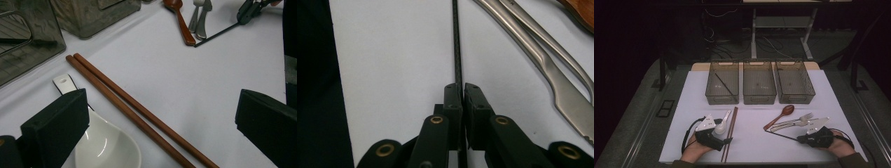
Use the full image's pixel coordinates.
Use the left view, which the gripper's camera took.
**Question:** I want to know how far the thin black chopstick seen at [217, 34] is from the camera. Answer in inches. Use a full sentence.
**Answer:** The distance between the lens and the thin black chopstick seen at [217, 34] is 10.3 inches.

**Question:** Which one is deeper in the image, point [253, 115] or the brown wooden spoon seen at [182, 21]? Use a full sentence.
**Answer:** Measured from the camera, the farther of the brown wooden spoon seen at [182, 21] and point [253, 115] is the brown wooden spoon seen at [182, 21].

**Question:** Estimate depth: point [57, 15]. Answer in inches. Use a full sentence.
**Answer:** The camera sees point [57, 15] at a depth of 8.3 inches.

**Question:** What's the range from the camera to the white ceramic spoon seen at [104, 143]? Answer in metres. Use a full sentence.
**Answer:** From the viewpoint of this photo, the white ceramic spoon seen at [104, 143] is 0.124 metres away.

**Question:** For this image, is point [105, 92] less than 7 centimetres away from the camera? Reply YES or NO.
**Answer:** NO

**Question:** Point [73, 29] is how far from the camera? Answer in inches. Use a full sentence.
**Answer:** Looking through the camera, point [73, 29] is about 8.4 inches away.

